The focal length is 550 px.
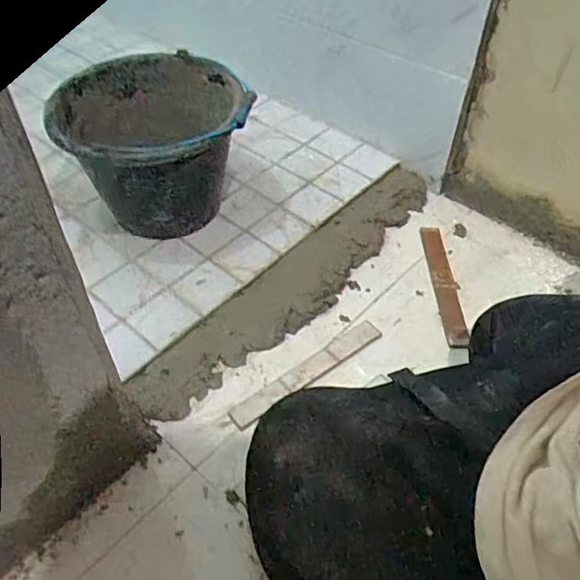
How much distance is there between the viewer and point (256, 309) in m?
0.797

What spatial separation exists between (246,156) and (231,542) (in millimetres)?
662

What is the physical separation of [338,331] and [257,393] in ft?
0.513

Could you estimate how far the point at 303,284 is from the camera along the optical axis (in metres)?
0.831

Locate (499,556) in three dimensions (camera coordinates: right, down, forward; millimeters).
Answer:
(124, 157, 323)

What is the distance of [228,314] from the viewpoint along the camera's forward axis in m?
0.792

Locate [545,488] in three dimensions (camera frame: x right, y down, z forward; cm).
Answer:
(15.8, 12.2, 33.7)

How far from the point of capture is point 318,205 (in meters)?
0.929

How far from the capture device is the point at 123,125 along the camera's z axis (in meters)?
0.910

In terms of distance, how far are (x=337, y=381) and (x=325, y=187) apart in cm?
37.7

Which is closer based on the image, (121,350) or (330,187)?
(121,350)

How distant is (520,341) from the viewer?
22.32 inches

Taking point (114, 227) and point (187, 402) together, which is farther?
point (114, 227)

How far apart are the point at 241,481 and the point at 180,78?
0.587 meters

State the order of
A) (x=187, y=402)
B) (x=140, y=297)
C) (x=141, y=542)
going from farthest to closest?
(x=140, y=297) → (x=187, y=402) → (x=141, y=542)

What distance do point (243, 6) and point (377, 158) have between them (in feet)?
1.371

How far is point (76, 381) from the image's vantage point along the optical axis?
505mm

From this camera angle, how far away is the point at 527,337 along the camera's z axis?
0.568 meters

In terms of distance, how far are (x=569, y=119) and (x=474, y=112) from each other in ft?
0.464

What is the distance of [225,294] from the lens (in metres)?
0.814

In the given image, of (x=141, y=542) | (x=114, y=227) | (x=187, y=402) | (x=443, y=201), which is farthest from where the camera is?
(x=443, y=201)

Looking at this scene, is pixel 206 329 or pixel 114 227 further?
pixel 114 227

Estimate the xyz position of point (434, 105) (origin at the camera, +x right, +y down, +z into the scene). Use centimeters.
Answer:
(28.7, -36.6, 108.8)
